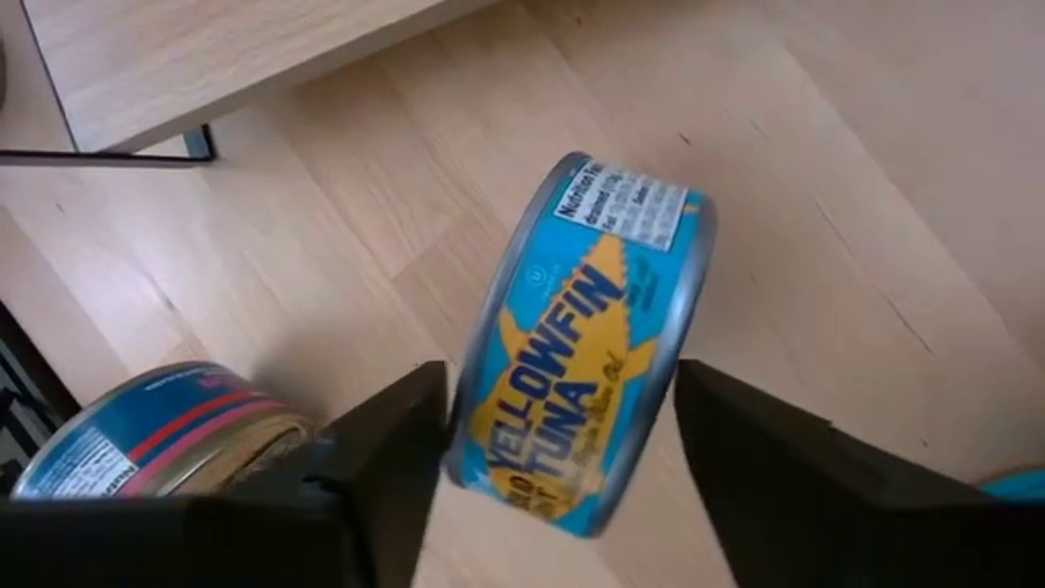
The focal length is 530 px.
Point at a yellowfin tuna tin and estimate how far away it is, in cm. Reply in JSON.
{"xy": [582, 342], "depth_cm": 8.9}
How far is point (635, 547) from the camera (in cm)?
18.4
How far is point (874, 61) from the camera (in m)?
0.135
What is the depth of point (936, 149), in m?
0.134
